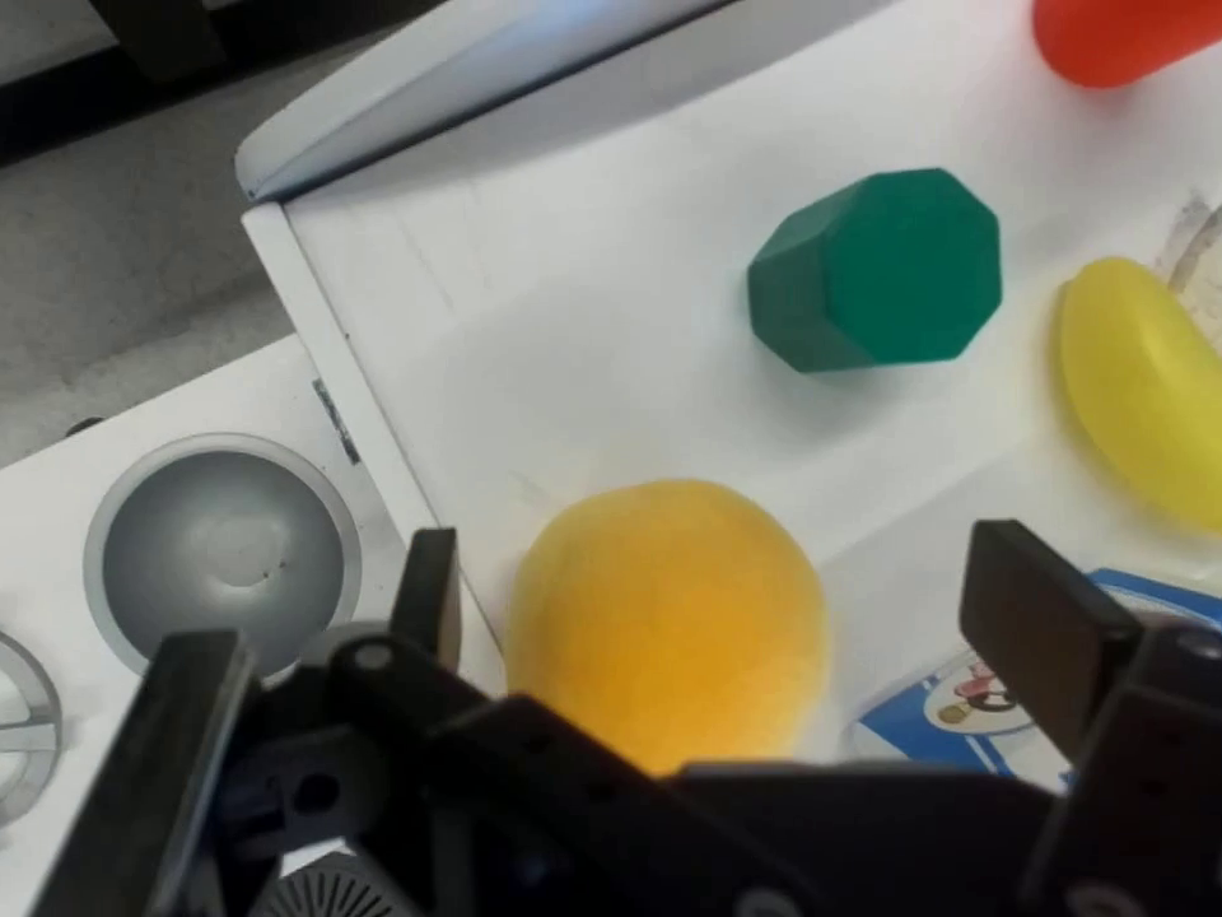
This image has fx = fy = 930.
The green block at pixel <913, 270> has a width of 3.6 centimeters.
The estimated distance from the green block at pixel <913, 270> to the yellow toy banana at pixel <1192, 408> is 8.3 centimeters.
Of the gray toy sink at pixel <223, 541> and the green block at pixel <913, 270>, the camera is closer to the green block.
